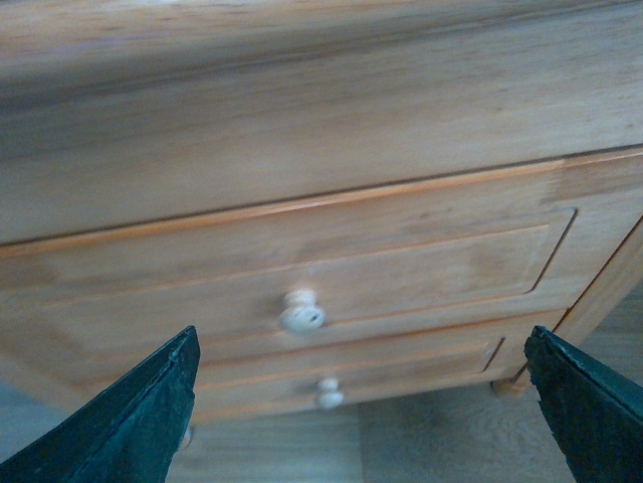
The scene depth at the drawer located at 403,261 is 21 cm.
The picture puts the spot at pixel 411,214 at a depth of 18 cm.
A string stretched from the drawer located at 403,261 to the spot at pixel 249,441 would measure 39 cm.
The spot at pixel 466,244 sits 20 cm from the camera.
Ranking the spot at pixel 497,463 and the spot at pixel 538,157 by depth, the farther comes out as the spot at pixel 497,463.
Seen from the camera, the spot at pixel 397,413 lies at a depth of 49 cm.
